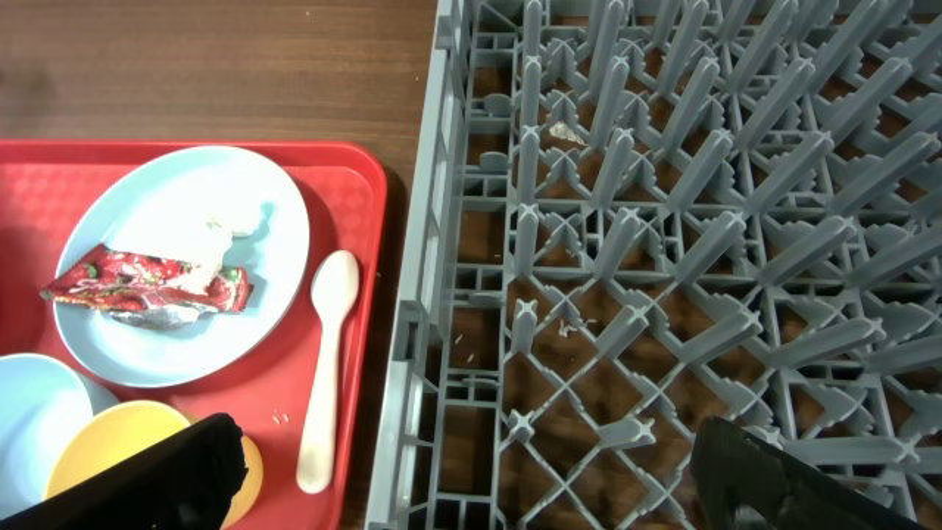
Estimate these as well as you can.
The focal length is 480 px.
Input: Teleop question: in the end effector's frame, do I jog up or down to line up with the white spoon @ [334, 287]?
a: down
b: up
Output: a
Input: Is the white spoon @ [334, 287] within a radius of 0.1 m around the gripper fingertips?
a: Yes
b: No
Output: b
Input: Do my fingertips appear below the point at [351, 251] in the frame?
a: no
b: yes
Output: b
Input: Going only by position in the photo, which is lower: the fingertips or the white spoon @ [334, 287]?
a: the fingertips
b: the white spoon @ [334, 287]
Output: a
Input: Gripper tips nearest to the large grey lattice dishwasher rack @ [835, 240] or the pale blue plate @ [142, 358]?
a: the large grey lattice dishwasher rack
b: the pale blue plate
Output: a
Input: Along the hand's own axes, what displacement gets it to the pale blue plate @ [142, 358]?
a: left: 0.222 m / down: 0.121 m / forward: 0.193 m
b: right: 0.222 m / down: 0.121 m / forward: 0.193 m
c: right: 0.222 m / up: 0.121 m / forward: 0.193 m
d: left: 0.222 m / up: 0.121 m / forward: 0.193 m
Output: a
